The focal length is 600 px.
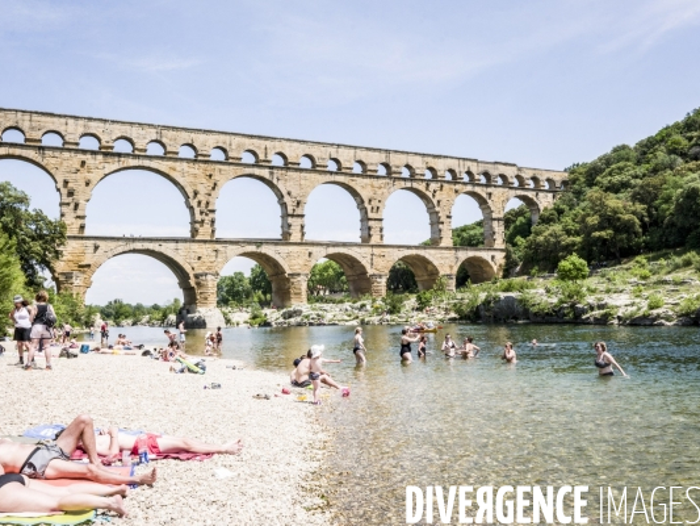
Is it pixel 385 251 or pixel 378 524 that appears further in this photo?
pixel 385 251

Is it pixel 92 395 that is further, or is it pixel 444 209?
pixel 444 209

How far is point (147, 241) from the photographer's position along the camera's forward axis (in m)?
36.3

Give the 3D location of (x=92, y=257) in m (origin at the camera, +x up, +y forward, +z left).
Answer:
(0.34, 34.71, 14.84)

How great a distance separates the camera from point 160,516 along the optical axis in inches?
180

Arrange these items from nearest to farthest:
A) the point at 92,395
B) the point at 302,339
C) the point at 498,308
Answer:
the point at 92,395 → the point at 302,339 → the point at 498,308

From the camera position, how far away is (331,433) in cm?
793

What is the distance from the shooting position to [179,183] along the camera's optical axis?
3834cm

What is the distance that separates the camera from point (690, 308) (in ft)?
76.7

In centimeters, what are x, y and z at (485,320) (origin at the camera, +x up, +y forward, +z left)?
(-324, 3405, -768)

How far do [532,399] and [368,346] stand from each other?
12098mm

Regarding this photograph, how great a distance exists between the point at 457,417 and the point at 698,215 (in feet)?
116

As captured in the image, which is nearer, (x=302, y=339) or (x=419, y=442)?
(x=419, y=442)

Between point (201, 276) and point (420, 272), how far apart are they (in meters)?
18.3

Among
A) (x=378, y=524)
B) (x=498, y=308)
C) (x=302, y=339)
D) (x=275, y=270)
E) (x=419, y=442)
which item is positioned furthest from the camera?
(x=275, y=270)

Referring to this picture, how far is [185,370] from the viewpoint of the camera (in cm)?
1412

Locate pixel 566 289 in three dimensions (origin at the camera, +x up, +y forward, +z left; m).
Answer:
(-1.35, 30.14, -10.90)

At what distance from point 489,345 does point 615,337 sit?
165 inches

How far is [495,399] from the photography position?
32.6 feet

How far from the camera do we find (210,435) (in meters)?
7.20

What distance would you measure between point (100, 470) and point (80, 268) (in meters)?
32.3

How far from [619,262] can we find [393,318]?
16997 mm

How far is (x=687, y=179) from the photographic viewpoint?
3863 cm
